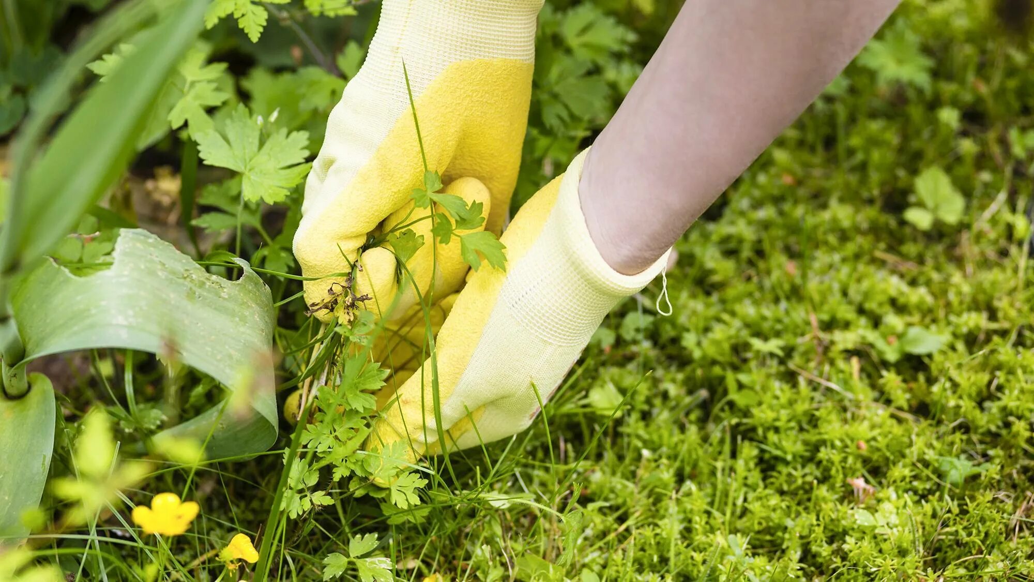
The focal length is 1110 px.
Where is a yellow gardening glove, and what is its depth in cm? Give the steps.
Location: (512, 329)
Opposite edges: (414, 456), (582, 153)
Apparent size = √((582 - 414)² + (456 - 153)²) = 346 px
Real size ≈ 17.2 cm
Depth = focal length × real size / apparent size = 1110 × 17.2 / 346 = 55.2 cm
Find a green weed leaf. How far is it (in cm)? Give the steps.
Location: (254, 160)
Opposite edges: (202, 132), (304, 177)
Apparent size = √((304 - 202)² + (177 - 132)²) = 111 px
Real size ≈ 6.1 cm
Depth = focal length × real size / apparent size = 1110 × 6.1 / 111 = 61.0 cm
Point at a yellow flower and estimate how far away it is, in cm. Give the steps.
Location: (165, 515)
Opposite edges: (132, 518), (196, 511)
Apparent size = √((196 - 132)² + (518 - 511)²) = 64 px
Real size ≈ 2.6 cm
Depth = focal length × real size / apparent size = 1110 × 2.6 / 64 = 45.1 cm
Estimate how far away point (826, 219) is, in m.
0.807
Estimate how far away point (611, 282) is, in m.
0.530
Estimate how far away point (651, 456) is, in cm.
64.7
